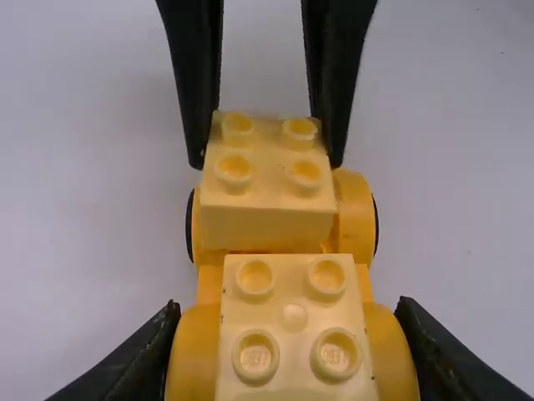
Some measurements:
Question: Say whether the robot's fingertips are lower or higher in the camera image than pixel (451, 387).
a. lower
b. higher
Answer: b

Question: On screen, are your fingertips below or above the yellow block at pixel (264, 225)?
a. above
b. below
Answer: b

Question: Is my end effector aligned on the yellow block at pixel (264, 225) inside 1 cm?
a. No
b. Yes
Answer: a

